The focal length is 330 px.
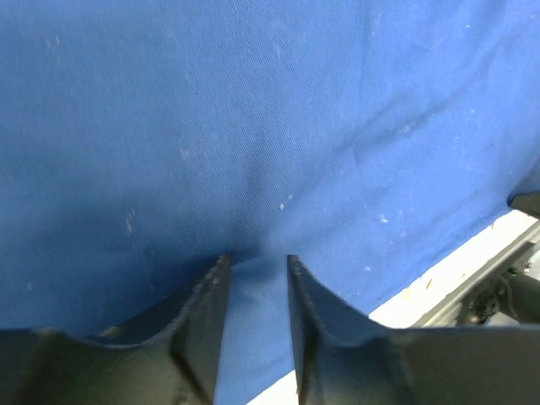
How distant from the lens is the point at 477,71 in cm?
20.3

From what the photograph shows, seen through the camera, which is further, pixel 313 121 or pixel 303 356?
pixel 313 121

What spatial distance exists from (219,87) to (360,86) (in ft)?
0.22

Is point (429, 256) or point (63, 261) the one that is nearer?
point (63, 261)

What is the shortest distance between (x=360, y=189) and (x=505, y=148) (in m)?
0.18

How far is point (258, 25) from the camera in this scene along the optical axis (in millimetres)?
110

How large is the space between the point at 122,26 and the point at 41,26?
19mm

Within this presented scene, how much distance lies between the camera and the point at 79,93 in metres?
0.09

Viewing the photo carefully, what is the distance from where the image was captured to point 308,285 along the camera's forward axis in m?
0.10

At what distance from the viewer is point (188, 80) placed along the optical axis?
10.4 centimetres

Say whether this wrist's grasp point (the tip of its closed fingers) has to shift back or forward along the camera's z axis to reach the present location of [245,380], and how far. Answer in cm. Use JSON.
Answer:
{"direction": "forward", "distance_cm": 2.4}

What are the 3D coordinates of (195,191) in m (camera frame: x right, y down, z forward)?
(-0.029, -0.005, 0.118)

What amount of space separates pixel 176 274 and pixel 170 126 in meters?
0.06

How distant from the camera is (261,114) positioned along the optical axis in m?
0.12

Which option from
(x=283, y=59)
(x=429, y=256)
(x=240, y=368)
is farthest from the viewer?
(x=429, y=256)

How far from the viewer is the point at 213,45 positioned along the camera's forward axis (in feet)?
0.34

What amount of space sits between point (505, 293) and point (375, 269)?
1.106 feet

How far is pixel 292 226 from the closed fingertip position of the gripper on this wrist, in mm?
22

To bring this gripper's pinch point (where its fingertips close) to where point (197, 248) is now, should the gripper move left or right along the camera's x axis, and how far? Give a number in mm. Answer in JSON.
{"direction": "left", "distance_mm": 22}

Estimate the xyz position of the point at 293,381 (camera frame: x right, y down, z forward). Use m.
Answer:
(0.012, 0.118, 0.219)

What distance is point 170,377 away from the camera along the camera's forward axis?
0.218 feet

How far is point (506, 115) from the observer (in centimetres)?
25.4

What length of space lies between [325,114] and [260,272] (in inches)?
2.98

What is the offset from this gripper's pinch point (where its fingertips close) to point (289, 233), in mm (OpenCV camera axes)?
(15, -11, 5)

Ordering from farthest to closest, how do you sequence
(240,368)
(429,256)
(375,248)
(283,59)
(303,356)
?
1. (429,256)
2. (375,248)
3. (240,368)
4. (283,59)
5. (303,356)

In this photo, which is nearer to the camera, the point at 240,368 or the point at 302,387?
the point at 302,387

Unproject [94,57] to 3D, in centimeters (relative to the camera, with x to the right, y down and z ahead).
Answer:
(-4.9, -4.0, 8.9)
